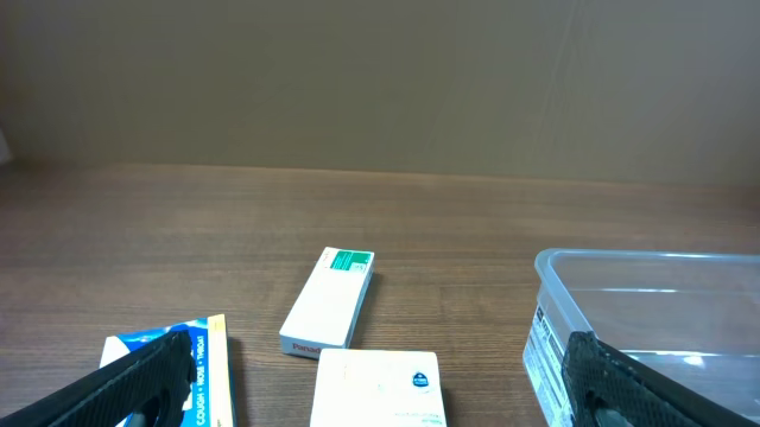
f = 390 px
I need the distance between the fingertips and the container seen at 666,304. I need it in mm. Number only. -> 304
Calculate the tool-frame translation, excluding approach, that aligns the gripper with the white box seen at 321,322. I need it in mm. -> 46 to the left, then 135 down
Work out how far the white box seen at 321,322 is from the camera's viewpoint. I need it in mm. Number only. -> 301
